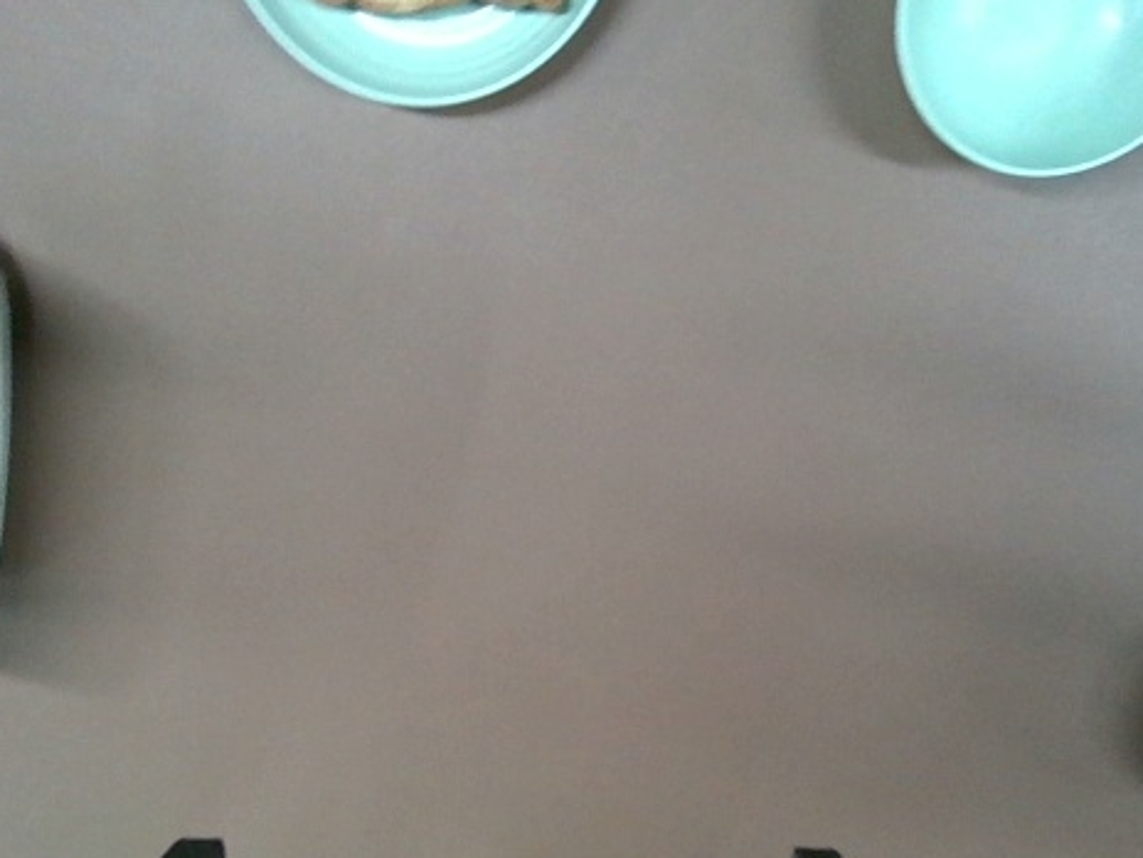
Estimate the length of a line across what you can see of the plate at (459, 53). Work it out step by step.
Actual size ≈ 15.6 cm
Opposite edges: (259, 22), (585, 22)
Size in pixels = 585 - 259 = 326 px
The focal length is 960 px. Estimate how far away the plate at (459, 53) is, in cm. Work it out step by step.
Distance from the camera = focal length · actual size / size in pixels = 960 · 15.6 / 326 = 45.9 cm
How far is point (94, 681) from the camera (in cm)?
63.3
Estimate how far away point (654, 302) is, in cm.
50.6
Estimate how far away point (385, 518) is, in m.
0.568
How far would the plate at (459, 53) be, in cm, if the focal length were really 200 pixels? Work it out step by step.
Distance from the camera = focal length · actual size / size in pixels = 200 · 15.6 / 326 = 9.6 cm
